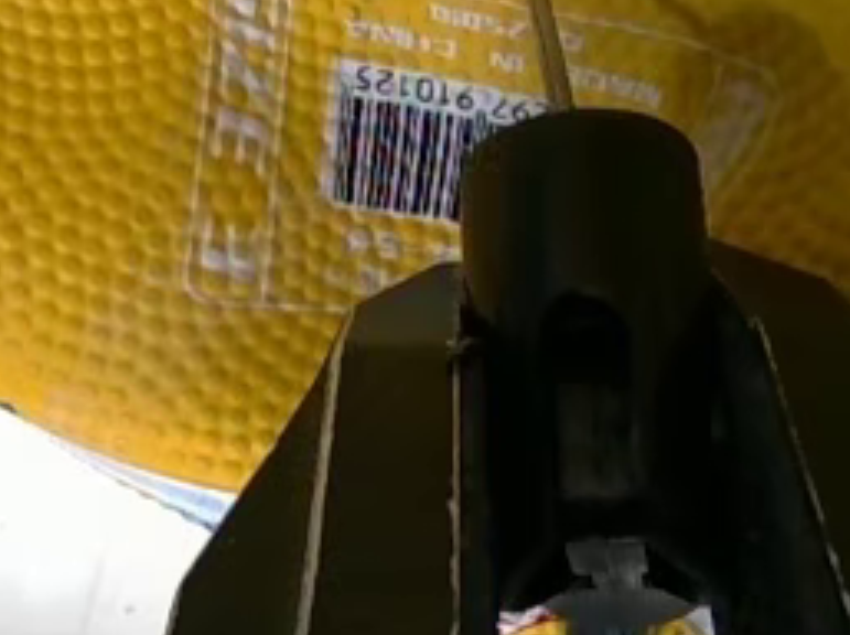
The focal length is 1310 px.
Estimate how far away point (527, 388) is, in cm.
8.3
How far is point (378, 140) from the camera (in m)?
0.112
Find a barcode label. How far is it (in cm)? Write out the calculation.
Location: (405, 127)
Edges: (417, 215), (440, 78)
Apparent size = sqrt((440 - 417)^2 + (215 - 78)^2) = 139 px
Physical size: about 1.2 cm
Distance = focal length * physical size / apparent size = 1310 * 1.2 / 139 = 11.3 cm
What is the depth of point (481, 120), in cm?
11.1
